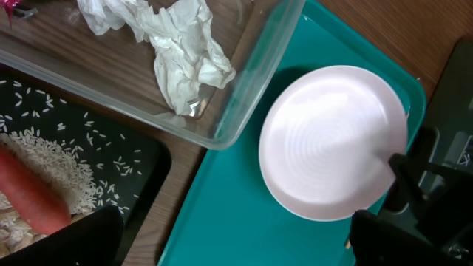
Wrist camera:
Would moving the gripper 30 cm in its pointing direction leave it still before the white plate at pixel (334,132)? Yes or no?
No
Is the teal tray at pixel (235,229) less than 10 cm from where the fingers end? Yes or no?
No
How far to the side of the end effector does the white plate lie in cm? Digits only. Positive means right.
13.1
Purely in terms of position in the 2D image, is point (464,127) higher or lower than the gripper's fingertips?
Higher
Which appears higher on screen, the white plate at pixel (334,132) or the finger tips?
The white plate at pixel (334,132)
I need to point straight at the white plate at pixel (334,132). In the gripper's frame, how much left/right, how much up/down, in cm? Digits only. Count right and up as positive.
(13.1, -6.8)
